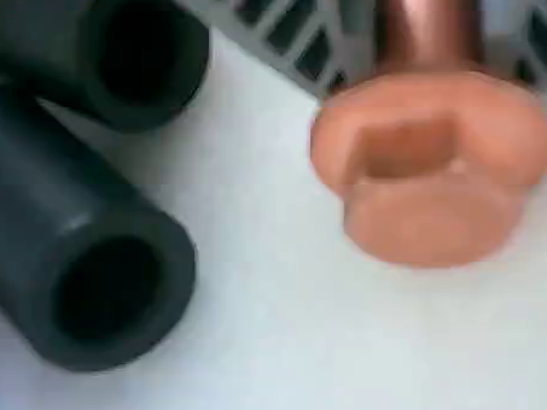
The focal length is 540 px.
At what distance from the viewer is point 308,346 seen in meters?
0.14

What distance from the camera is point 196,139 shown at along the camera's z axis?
0.12m

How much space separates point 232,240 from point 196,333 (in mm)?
24

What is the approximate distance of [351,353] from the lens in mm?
140

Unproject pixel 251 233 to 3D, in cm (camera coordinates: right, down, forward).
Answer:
(-0.5, 0.7, 12.8)

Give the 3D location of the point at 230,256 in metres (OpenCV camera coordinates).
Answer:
(-0.010, 0.012, 0.128)

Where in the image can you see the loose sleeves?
(56, 234)

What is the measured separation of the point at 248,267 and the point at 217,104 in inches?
1.52

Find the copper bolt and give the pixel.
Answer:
(431, 163)

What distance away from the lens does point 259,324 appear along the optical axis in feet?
0.44

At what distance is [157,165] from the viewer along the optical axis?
0.387 ft

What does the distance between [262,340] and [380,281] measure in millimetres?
33

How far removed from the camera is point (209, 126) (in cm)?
11.9

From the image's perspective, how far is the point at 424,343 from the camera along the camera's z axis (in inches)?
5.60

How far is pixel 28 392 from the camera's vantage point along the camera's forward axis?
0.398 feet
